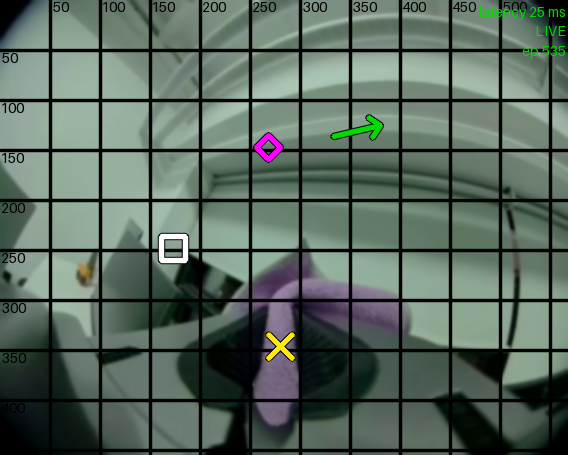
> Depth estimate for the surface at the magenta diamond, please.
70.5 cm
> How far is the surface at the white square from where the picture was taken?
94.7 cm
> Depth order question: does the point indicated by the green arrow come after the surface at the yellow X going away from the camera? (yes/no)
yes
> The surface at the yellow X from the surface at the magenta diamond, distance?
78.6 cm
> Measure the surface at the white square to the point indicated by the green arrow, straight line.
136.0 cm
